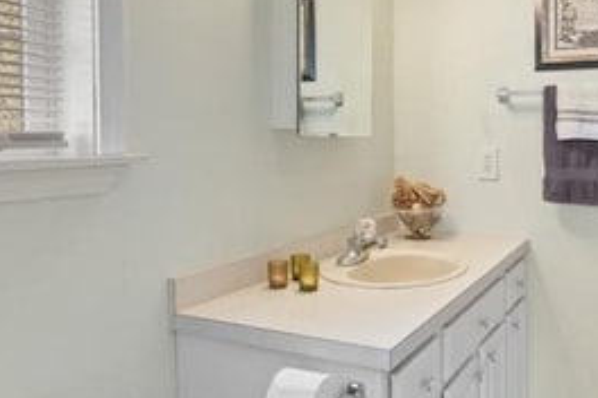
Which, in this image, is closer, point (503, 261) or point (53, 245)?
point (53, 245)

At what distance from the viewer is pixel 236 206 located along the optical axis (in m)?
1.59

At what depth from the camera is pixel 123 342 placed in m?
1.32

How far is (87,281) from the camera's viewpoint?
4.07ft

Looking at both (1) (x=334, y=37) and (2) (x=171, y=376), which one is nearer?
(2) (x=171, y=376)

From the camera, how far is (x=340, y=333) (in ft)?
4.03

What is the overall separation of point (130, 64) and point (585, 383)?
189 cm

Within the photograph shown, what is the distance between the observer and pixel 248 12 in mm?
1569

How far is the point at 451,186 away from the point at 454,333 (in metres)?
0.91

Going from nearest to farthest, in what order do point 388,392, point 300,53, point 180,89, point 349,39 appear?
point 388,392, point 180,89, point 300,53, point 349,39

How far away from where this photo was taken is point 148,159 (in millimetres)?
1332

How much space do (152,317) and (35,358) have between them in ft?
0.86

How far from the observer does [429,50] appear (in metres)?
2.25

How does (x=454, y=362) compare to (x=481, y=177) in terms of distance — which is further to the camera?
(x=481, y=177)

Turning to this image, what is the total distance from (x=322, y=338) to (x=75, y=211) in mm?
541

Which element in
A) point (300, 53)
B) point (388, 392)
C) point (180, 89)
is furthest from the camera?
point (300, 53)

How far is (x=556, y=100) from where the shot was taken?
191 cm

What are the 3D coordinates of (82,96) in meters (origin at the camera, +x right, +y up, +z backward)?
(-0.42, 0.21, -1.23)

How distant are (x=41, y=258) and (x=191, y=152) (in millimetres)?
411

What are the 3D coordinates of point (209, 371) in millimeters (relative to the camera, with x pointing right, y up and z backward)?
(-182, -379, -1388)

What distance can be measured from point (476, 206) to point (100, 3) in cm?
155

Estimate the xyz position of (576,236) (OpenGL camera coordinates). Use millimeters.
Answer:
(1035, -138, -2022)

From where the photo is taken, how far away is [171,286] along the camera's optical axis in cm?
142
